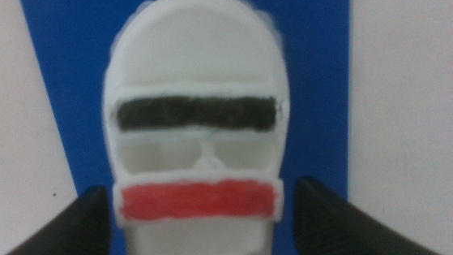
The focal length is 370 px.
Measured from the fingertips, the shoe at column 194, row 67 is 4.9 cm away.
